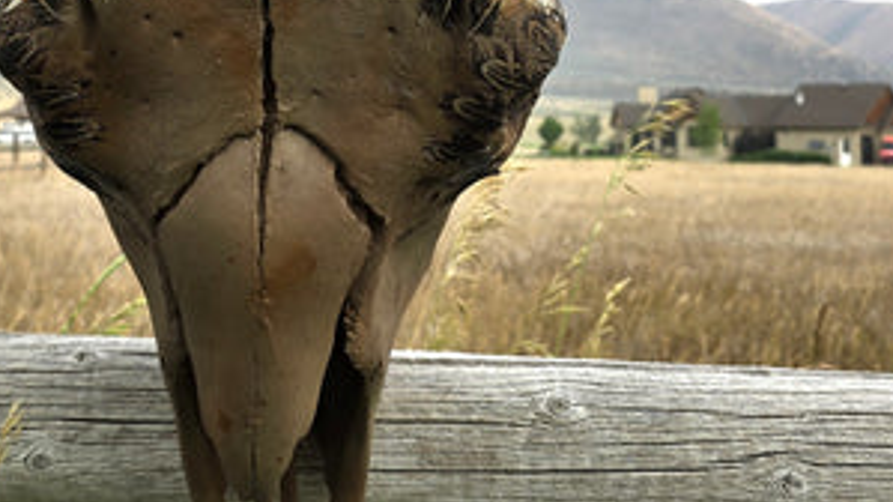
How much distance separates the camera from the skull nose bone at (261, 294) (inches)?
The camera is 31.0 inches from the skull nose bone at (261, 294).
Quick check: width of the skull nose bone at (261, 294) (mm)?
80 millimetres, roughly.
